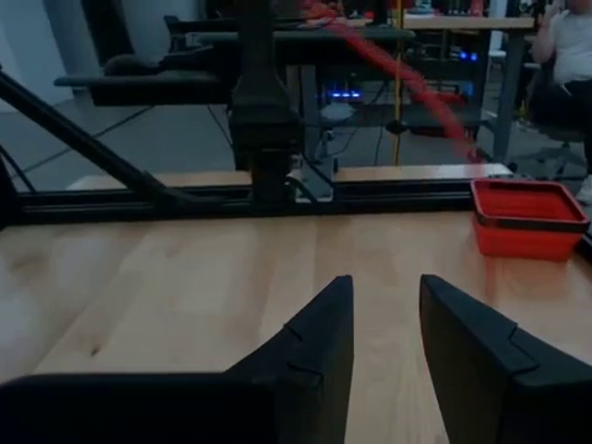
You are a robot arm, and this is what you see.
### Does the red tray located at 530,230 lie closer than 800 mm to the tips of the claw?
yes

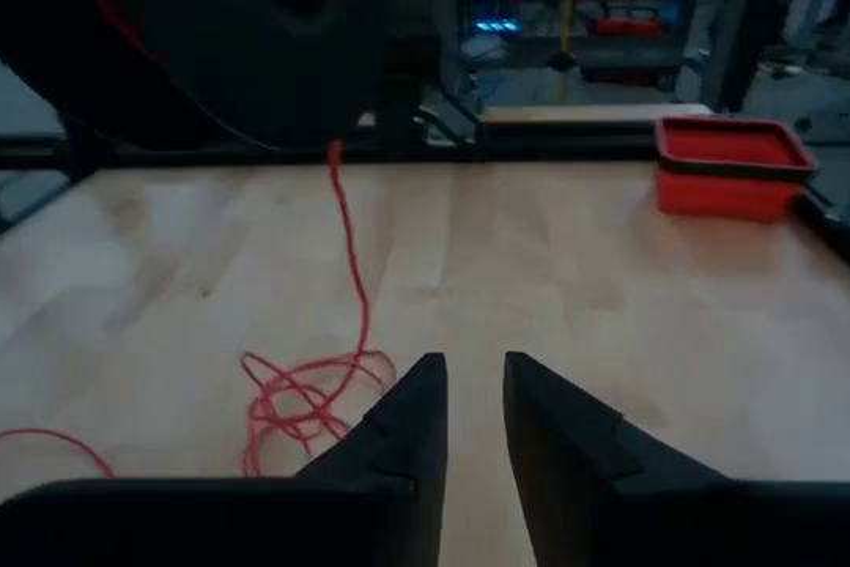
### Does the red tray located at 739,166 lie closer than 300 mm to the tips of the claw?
no

